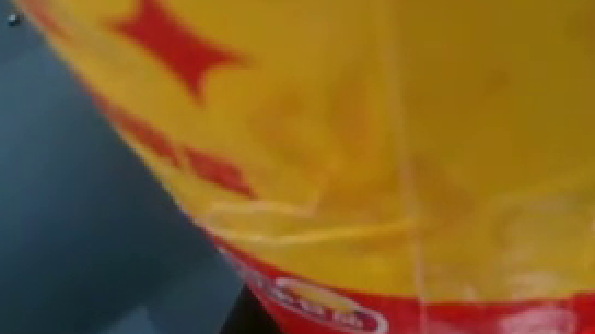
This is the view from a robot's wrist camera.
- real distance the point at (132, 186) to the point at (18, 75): 0.083 m
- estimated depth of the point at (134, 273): 0.276 m
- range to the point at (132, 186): 0.300 m
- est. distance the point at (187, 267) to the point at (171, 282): 0.008 m
